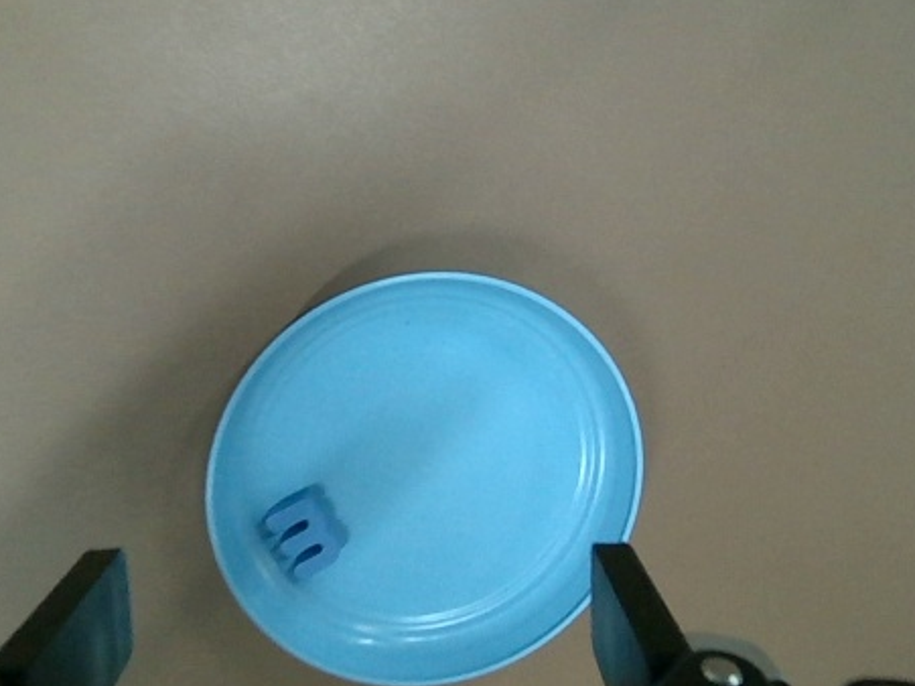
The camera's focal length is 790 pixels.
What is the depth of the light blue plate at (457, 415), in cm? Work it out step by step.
Physical size: about 19.5 cm
Edge pixels: (312, 662), (533, 293)
Size in the image = sqrt((533 - 312)^2 + (662 - 293)^2) = 430 px
Depth = focal length * physical size / size in the image = 790 * 19.5 / 430 = 35.8 cm
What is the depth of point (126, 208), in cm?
33.0
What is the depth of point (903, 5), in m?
0.37
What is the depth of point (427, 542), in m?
0.38
